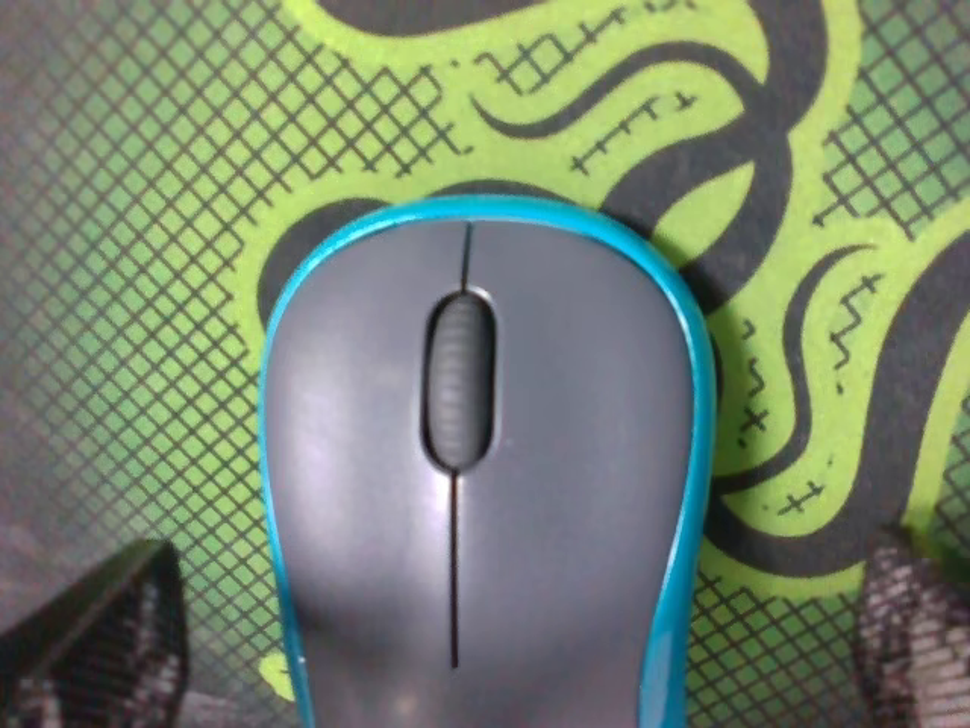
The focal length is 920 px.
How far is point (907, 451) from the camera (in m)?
0.12
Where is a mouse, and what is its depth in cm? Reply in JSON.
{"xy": [487, 402], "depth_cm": 10.6}
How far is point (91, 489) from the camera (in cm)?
14.8
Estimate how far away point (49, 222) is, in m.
0.13
